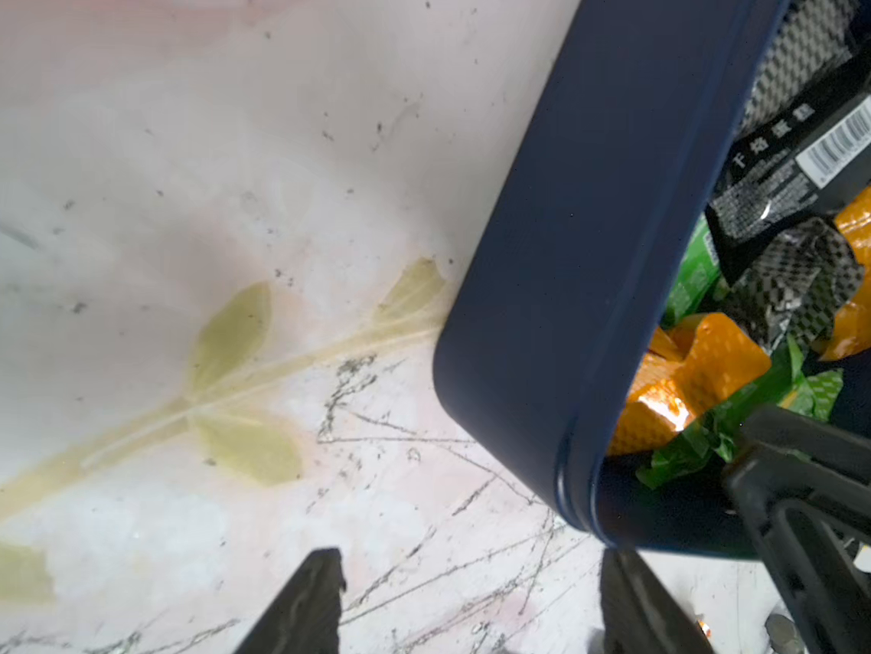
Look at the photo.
The TCP must translate sideways to align with the green packet near (699, 271), by 7.6 centimeters right.
In the gripper's forward direction, the gap from the tips to the green packet near (699, 271) measures 9.4 centimeters.
